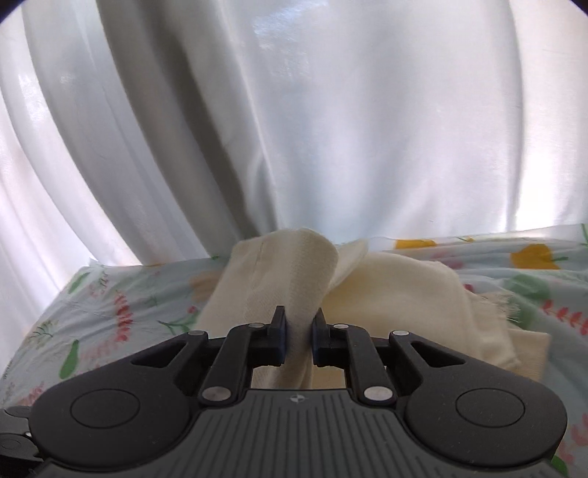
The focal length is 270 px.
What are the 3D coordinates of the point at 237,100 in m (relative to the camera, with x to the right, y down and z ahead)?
(-0.072, -0.179, 0.290)

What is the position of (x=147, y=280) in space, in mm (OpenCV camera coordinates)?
(-266, 55, 432)

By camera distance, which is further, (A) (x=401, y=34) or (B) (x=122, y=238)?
(B) (x=122, y=238)

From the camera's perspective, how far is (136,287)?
0.43 m

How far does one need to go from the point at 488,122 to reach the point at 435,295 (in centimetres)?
22.0

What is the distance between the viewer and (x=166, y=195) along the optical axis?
15.74 inches

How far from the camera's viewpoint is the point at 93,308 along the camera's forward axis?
41.9cm

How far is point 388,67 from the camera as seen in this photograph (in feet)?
0.76

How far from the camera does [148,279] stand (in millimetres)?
433

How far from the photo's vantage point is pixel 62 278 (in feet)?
1.91

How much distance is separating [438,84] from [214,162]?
0.988 feet

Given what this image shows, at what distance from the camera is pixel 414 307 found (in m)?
0.18

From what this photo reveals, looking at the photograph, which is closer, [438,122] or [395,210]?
[438,122]

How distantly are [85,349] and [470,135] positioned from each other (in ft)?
2.11

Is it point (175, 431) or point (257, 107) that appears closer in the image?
point (175, 431)

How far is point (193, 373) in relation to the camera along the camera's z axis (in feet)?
0.23

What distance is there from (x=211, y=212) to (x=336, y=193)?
7.36 inches

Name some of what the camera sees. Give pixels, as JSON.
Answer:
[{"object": "cream cloth", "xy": [290, 279]}]
